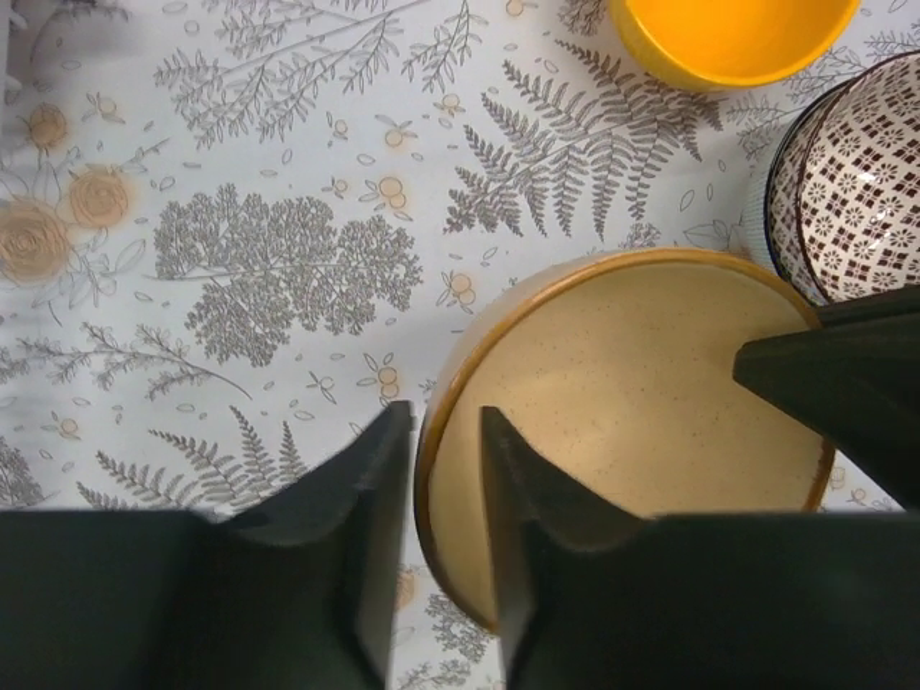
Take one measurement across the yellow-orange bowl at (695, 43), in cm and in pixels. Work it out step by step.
Physical size ~ 8.3 cm
Edges: (626, 46), (828, 46)
Size in pixels = 828 - 626 = 202 px
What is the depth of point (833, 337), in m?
0.12
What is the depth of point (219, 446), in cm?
29.1
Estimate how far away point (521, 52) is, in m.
0.28
